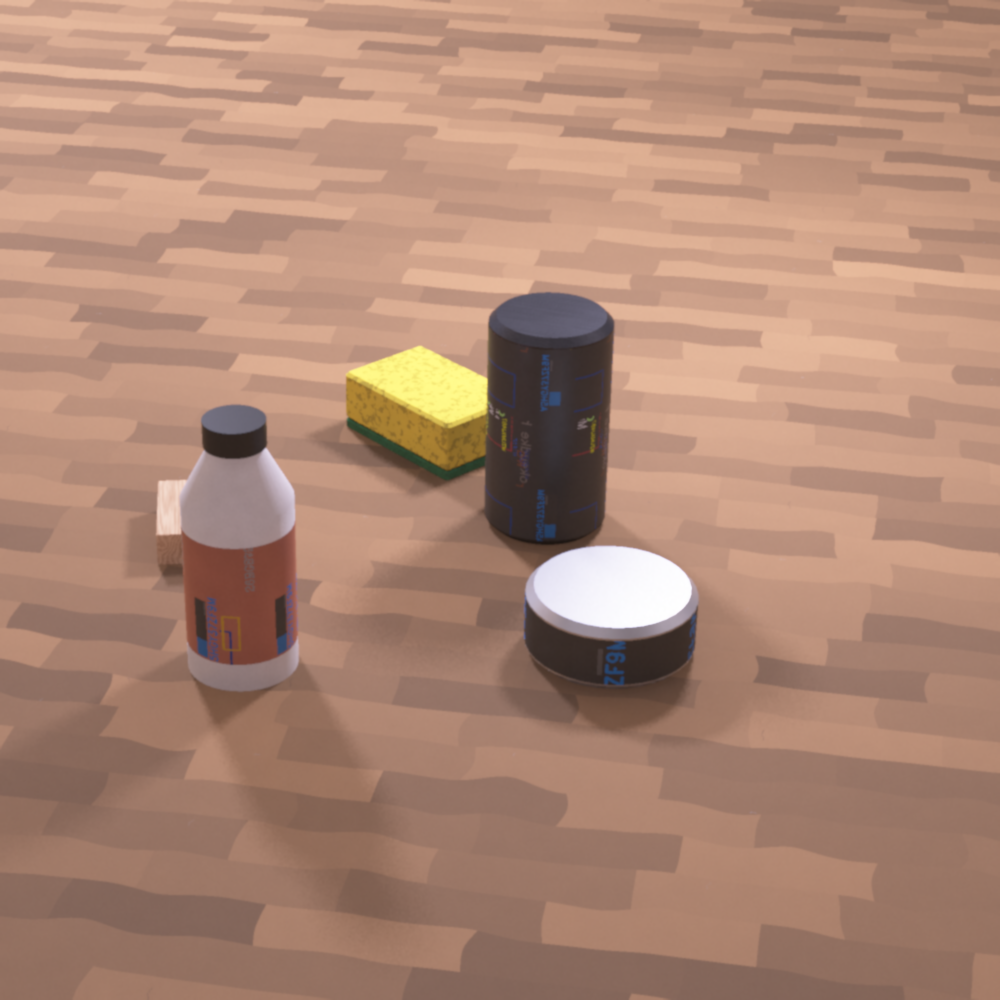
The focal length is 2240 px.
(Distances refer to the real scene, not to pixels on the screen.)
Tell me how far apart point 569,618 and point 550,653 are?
23 millimetres

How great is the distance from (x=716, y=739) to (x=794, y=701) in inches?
2.05

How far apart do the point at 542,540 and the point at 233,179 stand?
1.912ft

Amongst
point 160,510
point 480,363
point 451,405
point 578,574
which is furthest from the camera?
point 480,363

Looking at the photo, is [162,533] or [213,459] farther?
[162,533]

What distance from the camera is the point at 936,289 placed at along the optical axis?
151.6cm

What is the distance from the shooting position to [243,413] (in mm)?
1038

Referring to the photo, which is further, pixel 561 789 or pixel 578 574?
pixel 578 574

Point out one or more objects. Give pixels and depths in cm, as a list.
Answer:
- sponge (421,410): 126.0 cm

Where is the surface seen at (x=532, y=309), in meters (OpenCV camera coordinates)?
(0.017, -0.100, 1.174)

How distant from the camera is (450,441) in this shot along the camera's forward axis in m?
1.251

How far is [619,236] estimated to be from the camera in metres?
1.587

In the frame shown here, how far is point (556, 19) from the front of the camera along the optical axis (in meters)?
2.040

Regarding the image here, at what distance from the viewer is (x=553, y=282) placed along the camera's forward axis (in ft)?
4.963

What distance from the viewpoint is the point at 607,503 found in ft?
4.082

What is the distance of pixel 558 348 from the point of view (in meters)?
1.142

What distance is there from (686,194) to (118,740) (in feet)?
2.551

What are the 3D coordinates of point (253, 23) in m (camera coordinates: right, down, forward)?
(-0.221, -0.427, 2.010)
